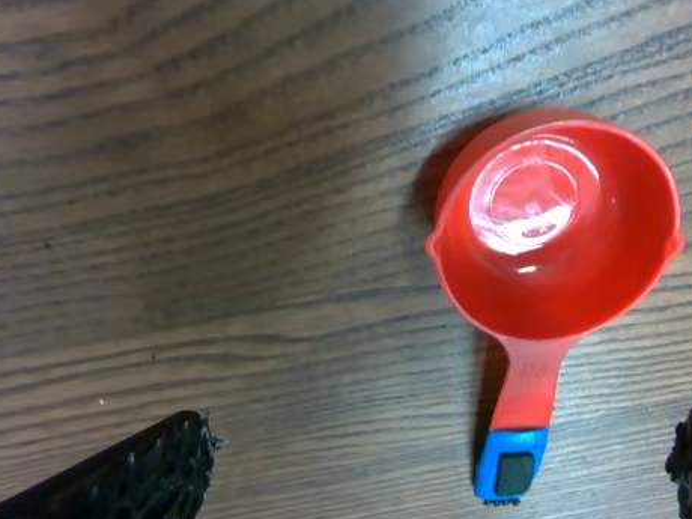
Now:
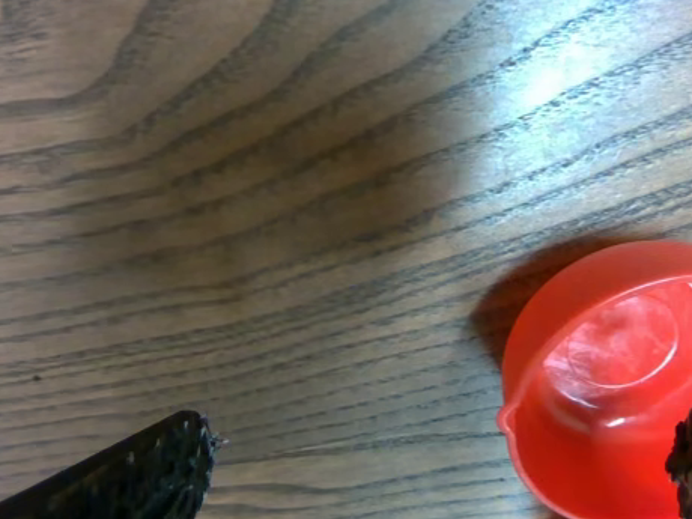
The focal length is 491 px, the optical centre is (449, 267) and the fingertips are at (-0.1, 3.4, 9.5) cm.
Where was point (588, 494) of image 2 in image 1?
[507, 319]
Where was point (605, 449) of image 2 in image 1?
[521, 286]
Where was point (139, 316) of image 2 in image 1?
[132, 189]
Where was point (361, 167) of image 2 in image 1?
[314, 54]
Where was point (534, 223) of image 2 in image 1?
[459, 103]
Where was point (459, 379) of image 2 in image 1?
[404, 239]
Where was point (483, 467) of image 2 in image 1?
[428, 315]
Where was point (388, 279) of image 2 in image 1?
[341, 152]
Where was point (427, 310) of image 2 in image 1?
[375, 180]
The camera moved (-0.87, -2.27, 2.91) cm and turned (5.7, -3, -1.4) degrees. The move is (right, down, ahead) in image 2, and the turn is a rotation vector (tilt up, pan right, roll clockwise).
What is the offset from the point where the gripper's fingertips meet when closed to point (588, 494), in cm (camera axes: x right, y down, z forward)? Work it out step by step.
In image 1: (507, 319)
Lens distortion: small
Corrected for the turn = (507, 319) rotated by (-5.7, 3, 1.4) degrees = (532, 371)
Parallax in y = 371 − 494 = -123 px
Pixels from centre = 371 − 267 = 104 px
Depth = (focal length × move down − pixels from centre × move ahead) / parallax = (491 × (-2.27) − 104 × 2.91) / (-123) = (-1114.57 − 302.64) / (-123) = -1417.21 / (-123) = 11.5 cm
Right of the camera = (x − centre x) × depth / focal length = (588 − 449) × 11.5 / 491 = 3.3 cm
Down from the camera = (y − centre y) × depth / focal length = (494 − 267) × 11.5 / 491 = 5.3 cm
Offset = (right, down, depth) − fingertips = (3.3, 5.3, 11.5) − (-0.1, 3.4, 9.5) = (3.4, 1.9, 2.0) cm
Would the fingertips close on that exact spot? no
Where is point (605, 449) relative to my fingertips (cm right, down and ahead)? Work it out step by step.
In image 1: (521, 286)
Lens distortion: small
Corrected for the turn = (521, 286) rotated by (-5.7, 3, 1.4) degrees = (547, 338)
Parallax in y = 338 − 449 = -111 px
Pixels from centre = 338 − 267 = 71 px
Depth = (focal length × move down − pixels from centre × move ahead) / parallax = (491 × (-2.27) − 71 × 2.91) / (-111) = (-1114.57 − 206.61) / (-111) = -1321.18 / (-111) = 11.9 cm
Right of the camera = (x − centre x) × depth / focal length = (605 − 449) × 11.9 / 491 = 3.8 cm
Down from the camera = (y − centre y) × depth / focal length = (449 − 267) × 11.9 / 491 = 4.4 cm
Offset = (right, down, depth) − fingertips = (3.8, 4.4, 11.9) − (-0.1, 3.4, 9.5) = (3.9, 1.0, 2.4) cm
Would the fingertips close on that exact spot? no
